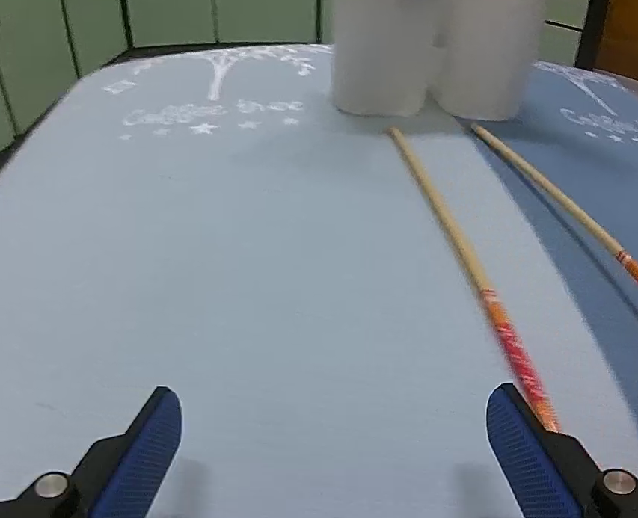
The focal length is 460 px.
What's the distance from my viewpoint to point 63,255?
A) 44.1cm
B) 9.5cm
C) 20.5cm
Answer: C) 20.5cm
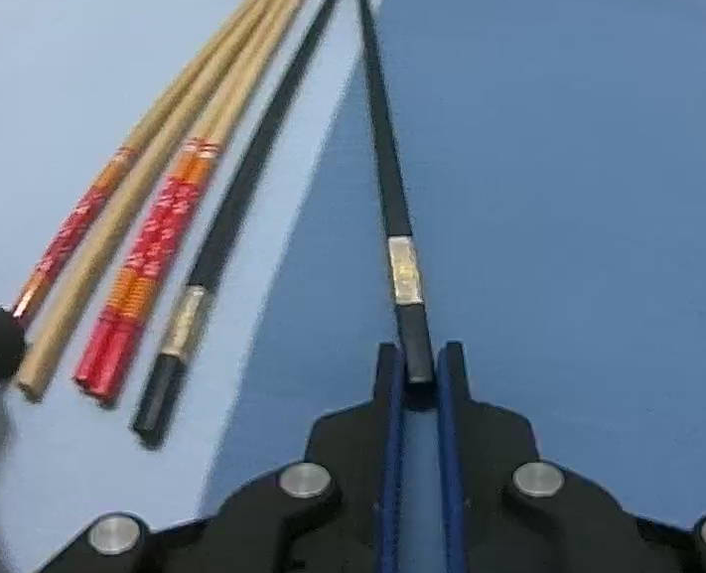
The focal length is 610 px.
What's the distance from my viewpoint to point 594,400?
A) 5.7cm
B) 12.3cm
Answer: B) 12.3cm
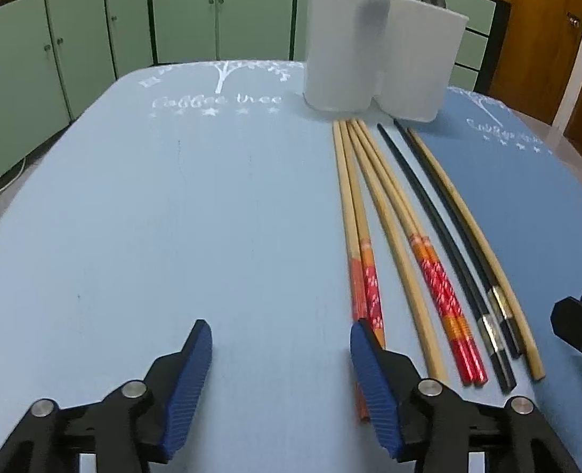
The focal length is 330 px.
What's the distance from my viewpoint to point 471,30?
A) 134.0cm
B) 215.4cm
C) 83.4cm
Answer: A) 134.0cm
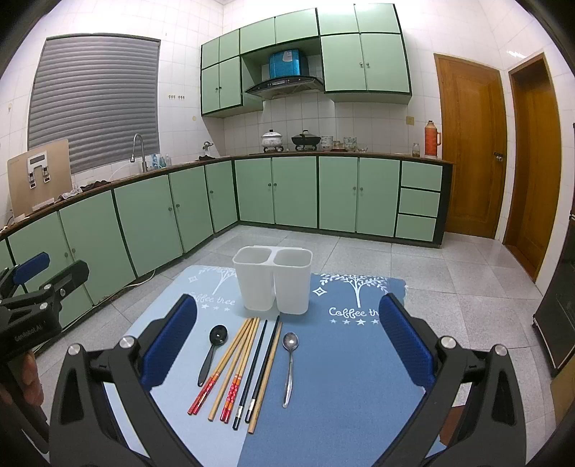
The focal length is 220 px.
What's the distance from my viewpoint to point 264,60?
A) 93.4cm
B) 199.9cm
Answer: B) 199.9cm
